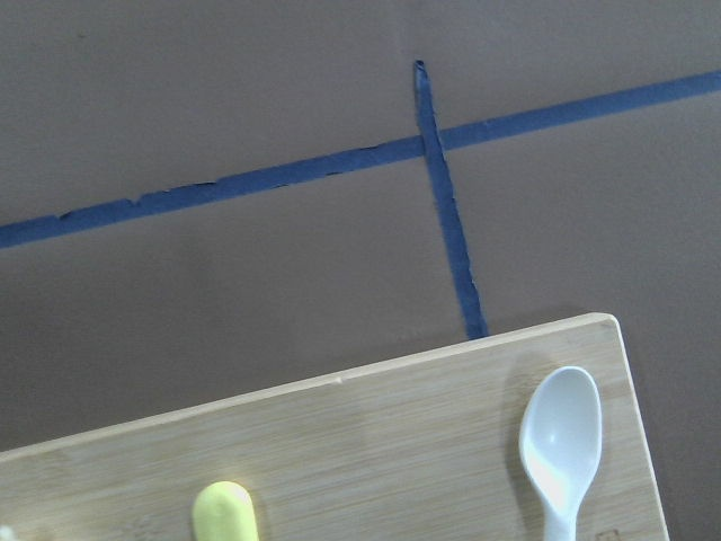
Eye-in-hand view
Question: Distance of the surface at (8, 296) from the lens (centimeters)? No need to be exact. Leave out the unit.
Answer: 22

Question: How far into the scene is the surface at (100, 377), counting from the camera (centimeters)? No need to be exact. Leave out the unit.
Answer: 22

Question: Which is the far one, the surface at (686, 77) or the surface at (418, 506)?
Answer: surface at (686, 77)

Question: Tell me the distance between the surface at (8, 296) and the surface at (100, 377). I need it in centimeters. No need to be exact. Leave out the unit.
Answer: 5

